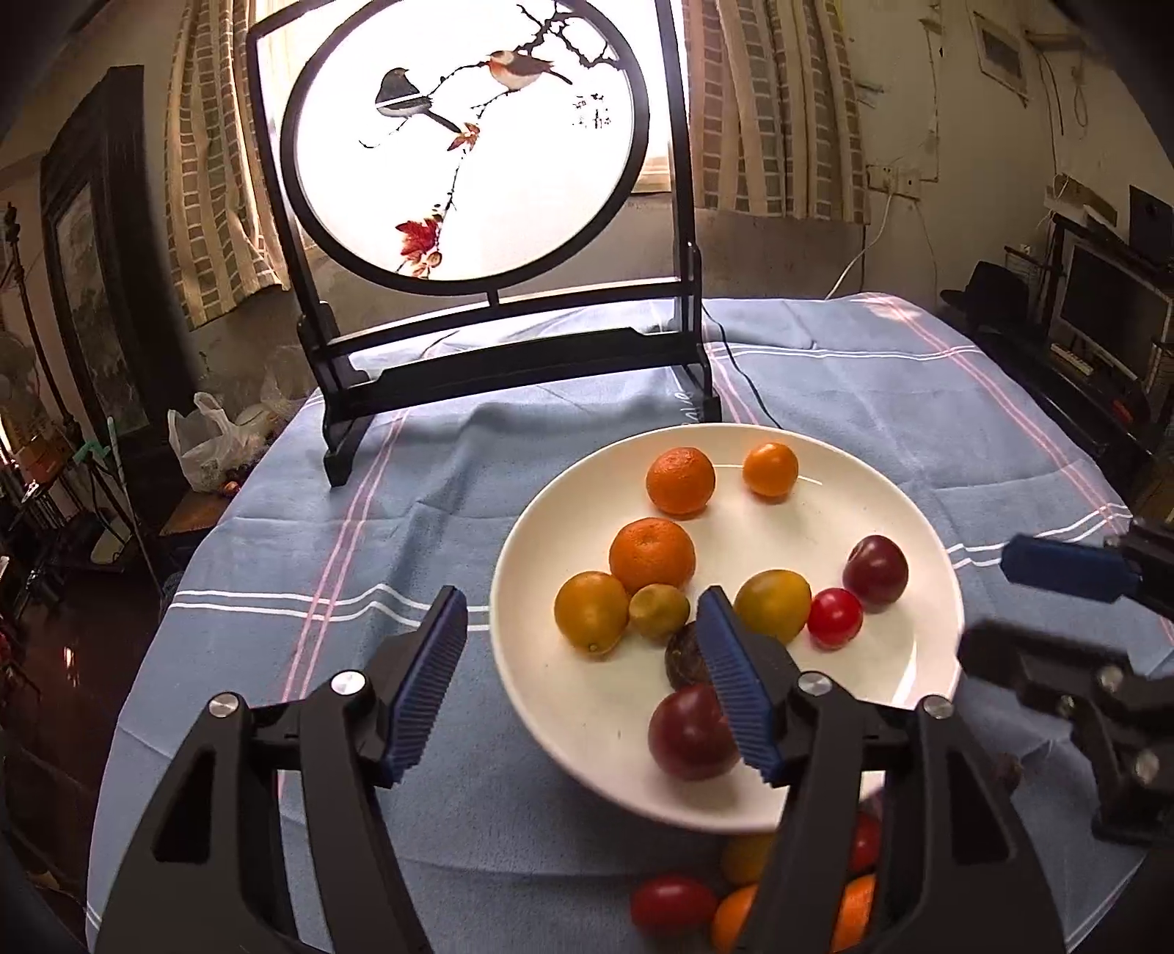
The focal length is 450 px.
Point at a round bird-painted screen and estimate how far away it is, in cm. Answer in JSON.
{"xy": [461, 147], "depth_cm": 27.1}
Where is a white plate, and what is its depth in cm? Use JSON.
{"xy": [871, 667], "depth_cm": 18.2}
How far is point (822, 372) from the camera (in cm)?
42.1
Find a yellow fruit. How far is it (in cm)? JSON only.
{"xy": [591, 613], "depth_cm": 20.0}
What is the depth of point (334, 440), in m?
0.37
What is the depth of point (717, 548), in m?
0.26
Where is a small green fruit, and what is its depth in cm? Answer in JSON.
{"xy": [660, 611], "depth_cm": 19.5}
